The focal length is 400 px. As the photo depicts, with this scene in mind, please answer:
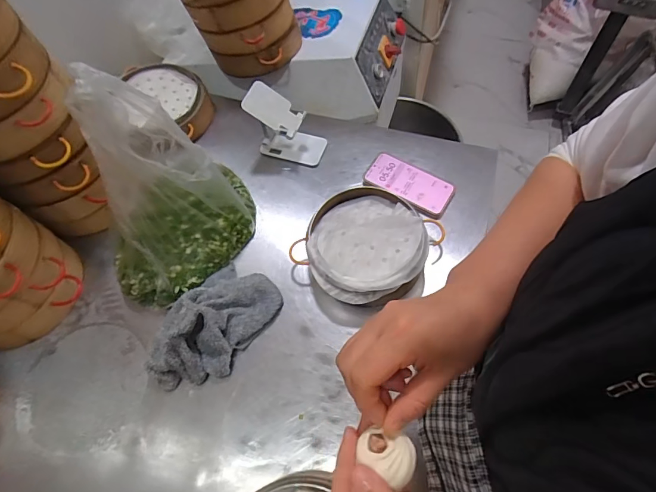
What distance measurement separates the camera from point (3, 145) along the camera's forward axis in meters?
0.518

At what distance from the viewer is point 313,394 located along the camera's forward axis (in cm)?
53.5

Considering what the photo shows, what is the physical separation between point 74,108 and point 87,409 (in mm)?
371

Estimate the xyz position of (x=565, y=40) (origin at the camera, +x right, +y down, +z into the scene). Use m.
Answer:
(0.895, -0.774, 1.438)

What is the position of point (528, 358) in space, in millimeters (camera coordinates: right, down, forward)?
(117, 66, 226)

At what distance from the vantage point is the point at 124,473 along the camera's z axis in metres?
0.517

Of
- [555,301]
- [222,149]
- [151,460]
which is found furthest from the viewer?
[222,149]

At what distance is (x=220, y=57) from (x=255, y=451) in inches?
26.97

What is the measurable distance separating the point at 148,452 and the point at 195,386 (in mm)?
90

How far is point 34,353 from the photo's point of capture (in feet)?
1.979

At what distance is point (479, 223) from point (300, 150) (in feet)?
1.084

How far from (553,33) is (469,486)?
1697mm

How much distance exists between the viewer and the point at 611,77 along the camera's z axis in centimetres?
135.1

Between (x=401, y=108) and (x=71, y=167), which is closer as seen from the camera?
(x=71, y=167)

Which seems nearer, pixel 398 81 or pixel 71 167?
pixel 71 167

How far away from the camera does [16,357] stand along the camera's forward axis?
1.976ft

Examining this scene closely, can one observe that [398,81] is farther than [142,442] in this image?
Yes

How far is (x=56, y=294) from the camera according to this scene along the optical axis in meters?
0.593

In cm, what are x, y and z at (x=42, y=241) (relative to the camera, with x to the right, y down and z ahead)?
(-38.6, -0.6, 59.5)

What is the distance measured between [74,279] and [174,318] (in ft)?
0.548

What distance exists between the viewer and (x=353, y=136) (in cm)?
72.9

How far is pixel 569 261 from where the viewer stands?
21.7 centimetres

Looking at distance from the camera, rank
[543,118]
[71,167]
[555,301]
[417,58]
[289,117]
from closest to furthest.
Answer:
[555,301] → [71,167] → [289,117] → [417,58] → [543,118]
